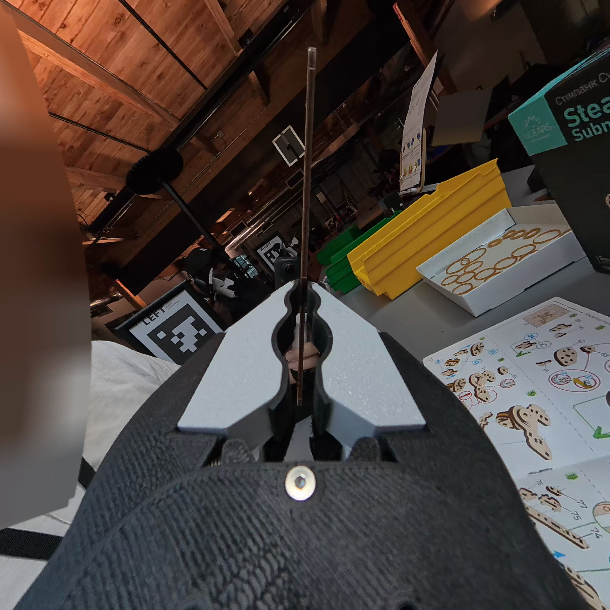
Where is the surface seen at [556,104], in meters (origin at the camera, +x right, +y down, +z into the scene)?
(0.173, -0.138, 0.176)

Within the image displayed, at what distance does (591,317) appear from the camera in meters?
0.205

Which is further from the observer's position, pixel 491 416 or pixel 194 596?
pixel 491 416

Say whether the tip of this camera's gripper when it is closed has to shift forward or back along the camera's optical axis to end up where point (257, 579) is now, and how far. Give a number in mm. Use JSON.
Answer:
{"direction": "back", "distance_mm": 114}

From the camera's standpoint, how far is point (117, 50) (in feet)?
8.114

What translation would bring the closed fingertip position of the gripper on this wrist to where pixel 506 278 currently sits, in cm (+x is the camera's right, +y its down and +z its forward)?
(22.7, -1.7, 13.3)

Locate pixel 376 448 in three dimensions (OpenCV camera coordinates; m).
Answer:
(0.016, 0.033, 0.059)

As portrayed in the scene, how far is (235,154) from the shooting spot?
4.799 m

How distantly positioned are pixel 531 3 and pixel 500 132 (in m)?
3.658

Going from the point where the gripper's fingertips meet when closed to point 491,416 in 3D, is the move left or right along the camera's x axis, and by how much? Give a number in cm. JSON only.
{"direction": "right", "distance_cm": 13.9}

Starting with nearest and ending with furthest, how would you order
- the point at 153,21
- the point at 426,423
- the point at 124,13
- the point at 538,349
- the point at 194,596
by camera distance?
the point at 194,596 → the point at 426,423 → the point at 538,349 → the point at 124,13 → the point at 153,21

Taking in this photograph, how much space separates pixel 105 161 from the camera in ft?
11.578

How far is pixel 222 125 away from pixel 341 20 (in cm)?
246.2

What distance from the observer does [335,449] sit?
0.892 ft

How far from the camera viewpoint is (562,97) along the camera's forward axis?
16.9 centimetres

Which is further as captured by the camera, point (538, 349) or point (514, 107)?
point (514, 107)

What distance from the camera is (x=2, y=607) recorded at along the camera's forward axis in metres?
0.182

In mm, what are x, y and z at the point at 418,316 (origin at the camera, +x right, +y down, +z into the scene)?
(176, 17, 396)

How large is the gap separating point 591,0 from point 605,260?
694.7 cm

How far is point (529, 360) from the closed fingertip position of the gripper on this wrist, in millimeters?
201

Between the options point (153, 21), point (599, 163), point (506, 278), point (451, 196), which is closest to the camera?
point (599, 163)

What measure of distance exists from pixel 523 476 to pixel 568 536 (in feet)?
0.110

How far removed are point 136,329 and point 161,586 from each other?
34.28 inches

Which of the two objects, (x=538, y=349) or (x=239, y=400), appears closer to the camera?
(x=239, y=400)

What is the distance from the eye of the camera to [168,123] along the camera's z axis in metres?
3.296

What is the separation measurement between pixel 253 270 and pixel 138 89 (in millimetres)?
2801

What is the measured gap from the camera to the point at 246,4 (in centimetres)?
295.1
